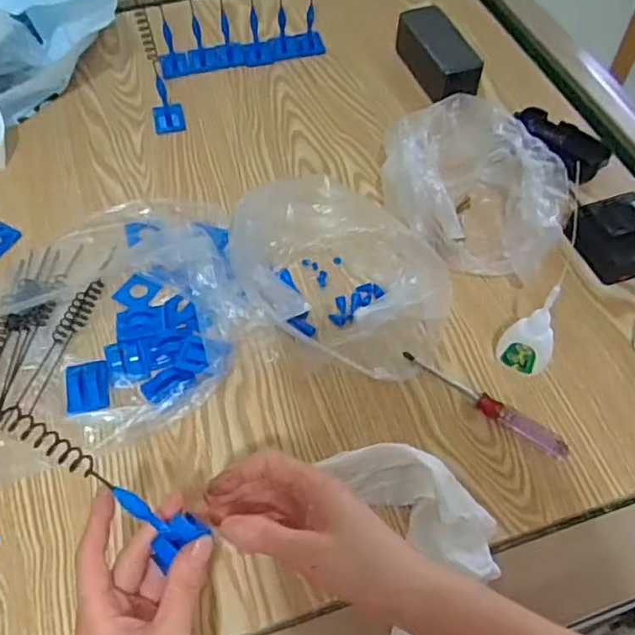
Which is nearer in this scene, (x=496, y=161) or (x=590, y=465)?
(x=590, y=465)

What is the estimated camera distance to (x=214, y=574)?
0.453 meters

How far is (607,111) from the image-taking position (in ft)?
2.494

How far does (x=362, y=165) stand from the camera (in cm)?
68.2

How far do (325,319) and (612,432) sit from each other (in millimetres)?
258

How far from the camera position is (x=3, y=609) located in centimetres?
43.9

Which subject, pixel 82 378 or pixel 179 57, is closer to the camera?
pixel 82 378

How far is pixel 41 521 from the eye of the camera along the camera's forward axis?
1.552 ft

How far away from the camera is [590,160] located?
678 millimetres

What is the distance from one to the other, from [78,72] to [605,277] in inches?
25.89

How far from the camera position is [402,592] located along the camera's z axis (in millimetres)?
348

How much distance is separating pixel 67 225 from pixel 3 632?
377 mm

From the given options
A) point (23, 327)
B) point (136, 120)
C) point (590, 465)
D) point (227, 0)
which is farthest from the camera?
point (227, 0)

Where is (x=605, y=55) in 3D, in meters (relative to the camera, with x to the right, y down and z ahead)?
(0.641, -0.585, 1.418)

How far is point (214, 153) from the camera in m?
0.705

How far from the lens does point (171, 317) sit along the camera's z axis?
1.875 feet

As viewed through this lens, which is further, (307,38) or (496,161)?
(307,38)

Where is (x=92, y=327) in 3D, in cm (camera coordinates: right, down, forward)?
(-20.5, 0.9, 56.6)

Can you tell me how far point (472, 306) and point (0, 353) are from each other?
0.422 metres

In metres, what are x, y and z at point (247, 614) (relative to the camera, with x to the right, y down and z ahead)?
(-0.049, 0.209, 0.439)

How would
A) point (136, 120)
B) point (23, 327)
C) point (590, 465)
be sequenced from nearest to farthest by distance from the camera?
point (590, 465) < point (23, 327) < point (136, 120)

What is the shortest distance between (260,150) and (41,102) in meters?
0.278

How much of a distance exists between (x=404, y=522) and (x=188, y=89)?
0.566m
